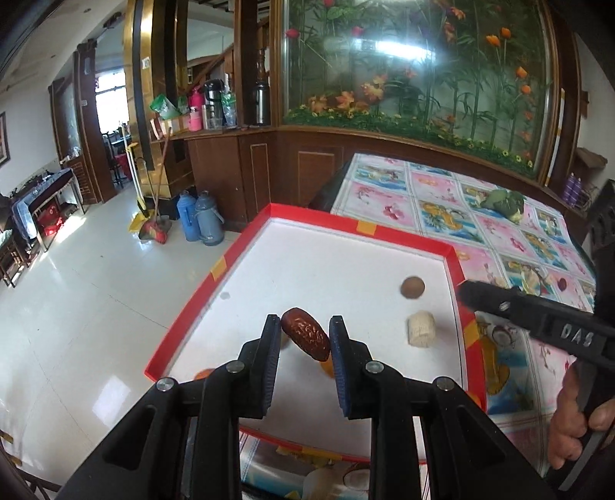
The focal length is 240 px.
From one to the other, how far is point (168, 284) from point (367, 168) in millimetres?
1329

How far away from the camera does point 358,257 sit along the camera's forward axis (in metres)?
0.290

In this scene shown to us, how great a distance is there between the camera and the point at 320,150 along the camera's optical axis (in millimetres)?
1319

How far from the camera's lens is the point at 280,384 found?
16.6 centimetres

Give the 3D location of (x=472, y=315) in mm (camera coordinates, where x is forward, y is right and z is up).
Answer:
(193, 171, -56)

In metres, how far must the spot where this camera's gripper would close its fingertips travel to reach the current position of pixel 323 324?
0.087

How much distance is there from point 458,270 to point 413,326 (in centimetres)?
11.5

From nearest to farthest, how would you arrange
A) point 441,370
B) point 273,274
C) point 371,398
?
point 371,398
point 441,370
point 273,274

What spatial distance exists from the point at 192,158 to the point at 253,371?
1723 mm

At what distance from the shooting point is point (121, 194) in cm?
261.7

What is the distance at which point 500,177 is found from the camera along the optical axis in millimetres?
1012

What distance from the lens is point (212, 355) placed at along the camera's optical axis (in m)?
0.179

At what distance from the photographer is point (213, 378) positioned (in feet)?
0.235

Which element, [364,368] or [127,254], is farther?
[127,254]

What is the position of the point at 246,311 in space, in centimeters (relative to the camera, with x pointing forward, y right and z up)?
(21.7, -5.6, -4.9)

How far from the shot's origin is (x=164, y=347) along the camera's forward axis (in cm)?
15.6

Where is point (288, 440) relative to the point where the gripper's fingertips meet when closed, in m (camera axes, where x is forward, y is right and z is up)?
(0.002, -0.011, -0.093)

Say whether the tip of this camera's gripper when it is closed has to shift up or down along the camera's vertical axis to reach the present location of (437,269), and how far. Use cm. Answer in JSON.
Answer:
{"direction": "up", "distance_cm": 2.3}

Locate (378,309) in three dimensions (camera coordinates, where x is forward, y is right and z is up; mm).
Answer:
(228, 74, -50)

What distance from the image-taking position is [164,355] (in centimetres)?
15.6

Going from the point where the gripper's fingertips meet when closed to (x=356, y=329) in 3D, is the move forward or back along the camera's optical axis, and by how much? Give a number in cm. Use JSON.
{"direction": "forward", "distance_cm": 7.9}

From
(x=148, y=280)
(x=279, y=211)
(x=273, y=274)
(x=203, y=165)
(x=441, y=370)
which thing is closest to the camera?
(x=441, y=370)

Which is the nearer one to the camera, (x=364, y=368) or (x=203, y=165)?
(x=364, y=368)

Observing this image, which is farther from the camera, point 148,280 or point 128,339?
point 148,280

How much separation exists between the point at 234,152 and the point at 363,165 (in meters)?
1.018

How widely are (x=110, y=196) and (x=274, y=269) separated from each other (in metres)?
3.775

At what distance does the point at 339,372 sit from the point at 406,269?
8.92 inches
